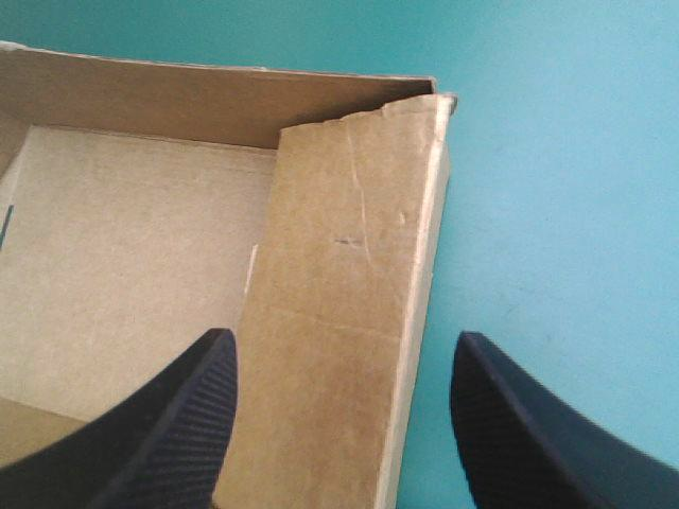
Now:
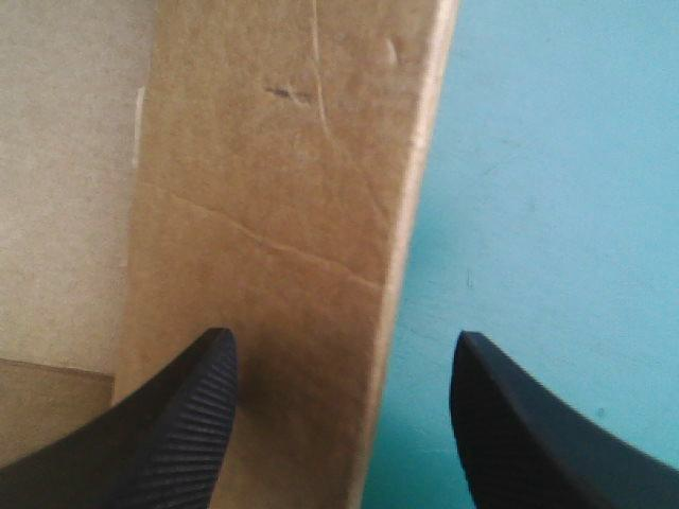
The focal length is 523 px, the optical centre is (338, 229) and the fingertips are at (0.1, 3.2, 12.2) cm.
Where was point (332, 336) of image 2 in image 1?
[371, 373]
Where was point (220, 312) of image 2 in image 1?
[299, 374]
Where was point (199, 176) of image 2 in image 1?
[290, 293]
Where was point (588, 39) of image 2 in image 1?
[576, 218]
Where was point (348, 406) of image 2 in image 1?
[381, 412]
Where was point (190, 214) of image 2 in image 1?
[282, 317]
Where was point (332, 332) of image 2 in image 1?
[371, 370]
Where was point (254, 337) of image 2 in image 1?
[322, 385]
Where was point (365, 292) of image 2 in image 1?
[391, 343]
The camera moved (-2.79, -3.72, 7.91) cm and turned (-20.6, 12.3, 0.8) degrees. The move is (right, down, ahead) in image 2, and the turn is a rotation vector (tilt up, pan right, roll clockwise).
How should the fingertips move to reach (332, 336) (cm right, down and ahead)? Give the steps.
In image 1: (371, 373)
Lens distortion: small
With the camera's turn undone = (371, 373) rotated by (20.6, -12.3, -0.8) degrees = (258, 181)
Disparity in y = 181 - 336 = -155 px
Pixels from centre = 181 - 229 = -48 px
Depth = (focal length × move down - pixels from centre × move ahead) / disparity = (523 × (-3.72) - (-48) × 7.91) / (-155) = (-1945.56 - (-379.68)) / (-155) = -1565.88 / (-155) = 10.1 cm
Right of the camera = (x - centre x) × depth / focal length = (332 - 338) × 10.1 / 523 = -0.1 cm
Down from the camera = (y - centre y) × depth / focal length = (336 - 229) × 10.1 / 523 = 2.1 cm
From the fingertips = (right, down, depth) - fingertips = (-0.1, 2.1, 10.1) - (0.1, 3.2, 12.2) = (-0.2, -1.1, -2.1) cm
Is that point where the fingertips would close? no
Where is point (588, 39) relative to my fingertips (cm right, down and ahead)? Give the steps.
In image 1: (576, 218)
Lens distortion: small
With the camera's turn undone = (576, 218) rotated by (20.6, -12.3, -0.8) degrees = (461, 25)
Disparity in x = 461 - 588 = -127 px
Pixels from centre = 461 - 338 = 123 px
Depth = (focal length × move right - pixels from centre × move ahead) / disparity = (523 × (-2.79) - 123 × 7.91) / (-127) = (-1459.17 - 972.93) / (-127) = -2432.1 / (-127) = 19.2 cm
Right of the camera = (x - centre x) × depth / focal length = (588 - 338) × 19.2 / 523 = 9.2 cm
Down from the camera = (y - centre y) × depth / focal length = (39 - 229) × 19.2 / 523 = -7.0 cm
From the fingertips = (right, down, depth) - fingertips = (9.2, -7.0, 19.2) - (0.1, 3.2, 12.2) = (9.1, -10.2, 7.0) cm
Is that point where the fingertips would close? no
